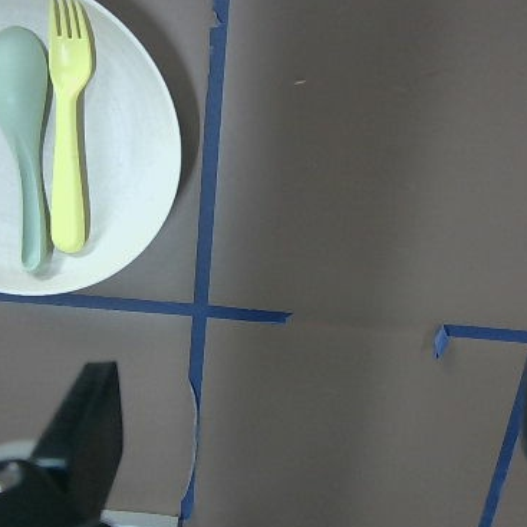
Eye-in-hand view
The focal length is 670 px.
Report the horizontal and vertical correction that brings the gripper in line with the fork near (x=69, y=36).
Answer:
Left by 13.2 cm, up by 9.1 cm
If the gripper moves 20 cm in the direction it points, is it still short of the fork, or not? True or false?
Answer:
True
